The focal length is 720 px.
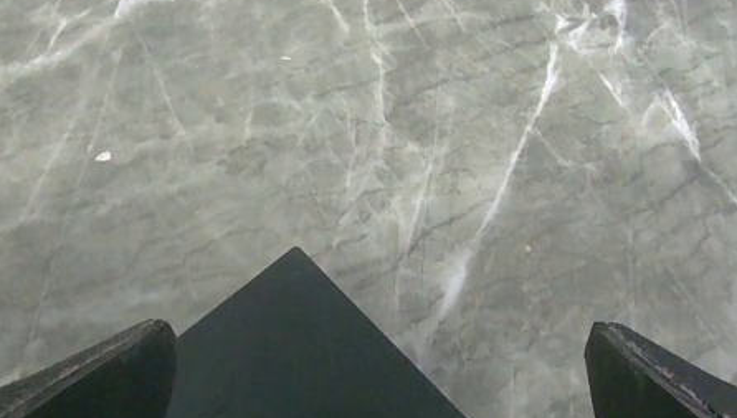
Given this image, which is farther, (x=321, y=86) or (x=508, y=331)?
(x=321, y=86)

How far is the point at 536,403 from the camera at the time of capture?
208 millimetres

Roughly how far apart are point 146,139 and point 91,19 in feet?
0.218

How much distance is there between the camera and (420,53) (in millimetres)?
280

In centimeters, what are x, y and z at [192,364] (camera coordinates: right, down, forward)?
(-4.7, 4.2, 19.2)

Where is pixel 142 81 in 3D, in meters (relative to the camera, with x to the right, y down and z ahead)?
(-0.084, -0.047, 0.276)

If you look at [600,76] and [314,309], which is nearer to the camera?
[314,309]

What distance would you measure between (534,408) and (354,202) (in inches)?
3.56

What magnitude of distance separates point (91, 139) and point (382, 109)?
0.104 meters

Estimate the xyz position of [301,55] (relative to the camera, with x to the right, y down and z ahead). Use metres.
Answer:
(-0.025, -0.059, 0.281)

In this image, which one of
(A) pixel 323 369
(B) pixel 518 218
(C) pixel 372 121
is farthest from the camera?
(C) pixel 372 121

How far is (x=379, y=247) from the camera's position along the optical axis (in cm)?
23.7

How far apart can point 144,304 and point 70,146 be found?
0.071 meters

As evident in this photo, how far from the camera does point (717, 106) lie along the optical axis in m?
0.263

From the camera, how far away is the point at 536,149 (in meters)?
0.255

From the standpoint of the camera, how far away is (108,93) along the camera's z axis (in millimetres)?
273

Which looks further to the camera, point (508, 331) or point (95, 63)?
point (95, 63)

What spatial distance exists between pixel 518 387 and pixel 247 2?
18.6cm

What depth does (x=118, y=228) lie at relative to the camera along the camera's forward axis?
24.4 cm

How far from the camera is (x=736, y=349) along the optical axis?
0.215m

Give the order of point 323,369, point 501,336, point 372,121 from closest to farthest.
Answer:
1. point 323,369
2. point 501,336
3. point 372,121

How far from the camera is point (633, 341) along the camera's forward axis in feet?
0.416

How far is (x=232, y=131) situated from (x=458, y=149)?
0.081 meters
